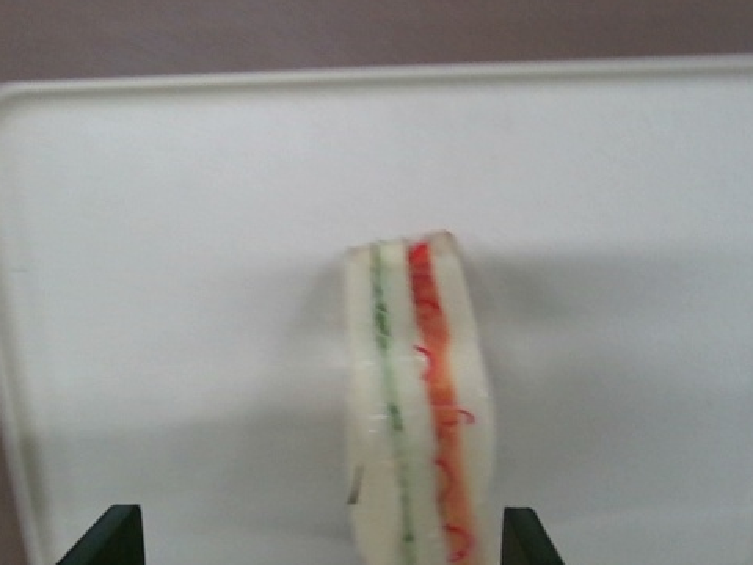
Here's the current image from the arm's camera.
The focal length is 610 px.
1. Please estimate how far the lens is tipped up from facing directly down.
10°.
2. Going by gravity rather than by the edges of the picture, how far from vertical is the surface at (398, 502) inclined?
84°.
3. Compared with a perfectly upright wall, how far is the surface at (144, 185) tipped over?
89°.
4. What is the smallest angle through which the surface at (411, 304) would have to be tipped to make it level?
49°.
